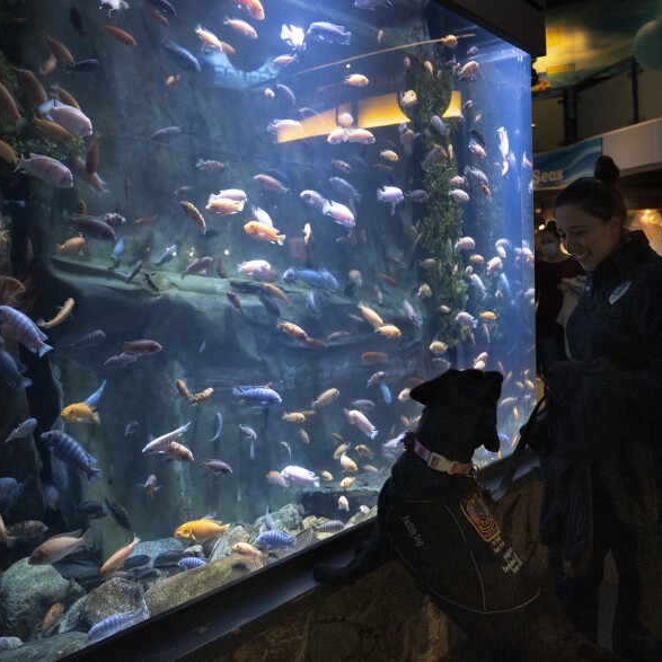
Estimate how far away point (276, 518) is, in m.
4.918
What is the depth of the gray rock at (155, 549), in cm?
389.3
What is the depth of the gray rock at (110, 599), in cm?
306.1
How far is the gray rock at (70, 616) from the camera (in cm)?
303.3
